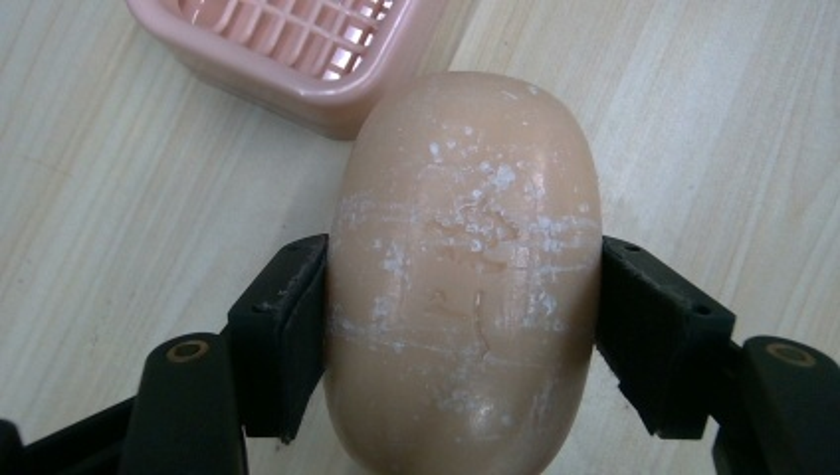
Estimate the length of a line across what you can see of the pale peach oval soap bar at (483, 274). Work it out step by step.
Actual size ≈ 5.2 cm
Endpoints: (329, 269), (598, 278)
Size in the image = √((598 − 329)² + (278 − 269)²) = 269 px
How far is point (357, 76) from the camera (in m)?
0.121
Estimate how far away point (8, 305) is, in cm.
15.3
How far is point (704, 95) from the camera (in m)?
0.157
